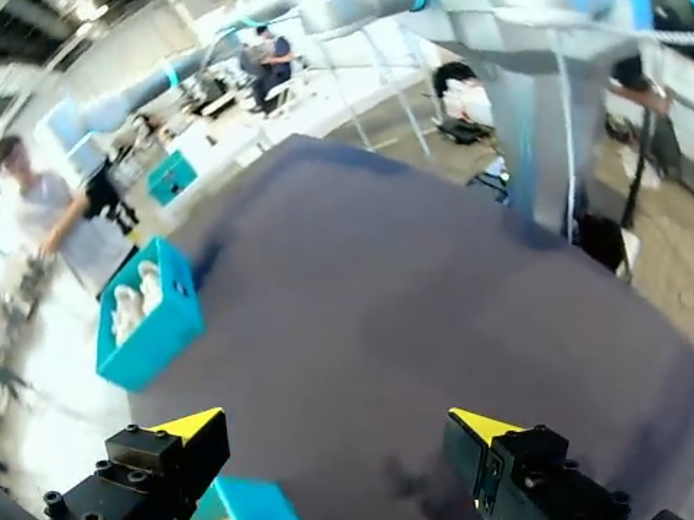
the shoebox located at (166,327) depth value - 588 millimetres
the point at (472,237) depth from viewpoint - 545 millimetres
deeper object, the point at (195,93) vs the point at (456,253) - The point at (195,93)
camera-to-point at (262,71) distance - 3384 millimetres
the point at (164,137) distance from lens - 3753 millimetres
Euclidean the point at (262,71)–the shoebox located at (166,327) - 3926 millimetres
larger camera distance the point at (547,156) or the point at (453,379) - The point at (547,156)
